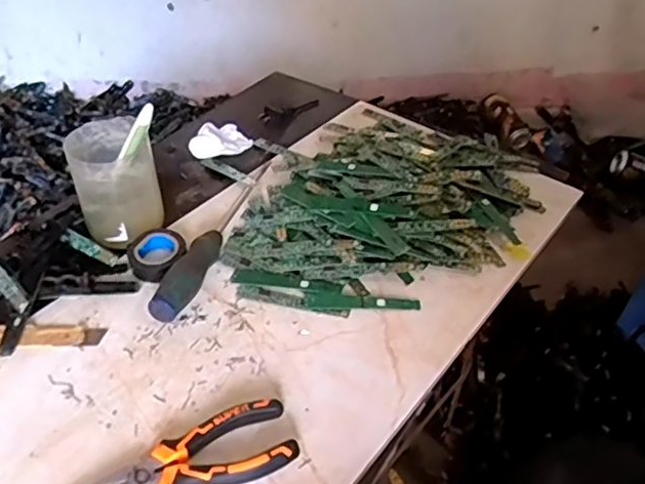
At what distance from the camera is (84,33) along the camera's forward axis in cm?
130.8

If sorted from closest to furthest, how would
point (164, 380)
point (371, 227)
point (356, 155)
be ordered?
point (164, 380) < point (371, 227) < point (356, 155)

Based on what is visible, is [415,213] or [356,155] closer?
[415,213]

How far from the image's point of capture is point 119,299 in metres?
0.530

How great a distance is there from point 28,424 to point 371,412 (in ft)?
0.804

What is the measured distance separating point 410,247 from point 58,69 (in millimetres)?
1091

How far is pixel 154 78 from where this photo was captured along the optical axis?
1.381m

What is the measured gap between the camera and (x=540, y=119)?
1308 mm

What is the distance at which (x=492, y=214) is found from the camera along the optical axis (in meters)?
0.598

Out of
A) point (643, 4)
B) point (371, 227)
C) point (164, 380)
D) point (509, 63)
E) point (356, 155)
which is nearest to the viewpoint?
point (164, 380)

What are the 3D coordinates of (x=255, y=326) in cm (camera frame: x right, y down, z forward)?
(-5.5, 7.0, 52.0)

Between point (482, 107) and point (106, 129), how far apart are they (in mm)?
967

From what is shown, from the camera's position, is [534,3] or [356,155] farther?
[534,3]

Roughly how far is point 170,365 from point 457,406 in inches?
22.18

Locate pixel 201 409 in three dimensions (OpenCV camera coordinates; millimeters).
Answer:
(-89, 123, 461)

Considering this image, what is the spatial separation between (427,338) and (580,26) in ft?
3.107

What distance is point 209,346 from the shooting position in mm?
503

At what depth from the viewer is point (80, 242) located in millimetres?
575

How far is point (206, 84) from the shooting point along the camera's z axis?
139.1cm

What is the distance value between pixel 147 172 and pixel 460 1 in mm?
898

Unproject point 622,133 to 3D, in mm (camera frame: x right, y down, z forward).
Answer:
(586, -211, 1209)

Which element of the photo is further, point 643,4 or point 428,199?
point 643,4

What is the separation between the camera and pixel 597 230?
1.154 meters
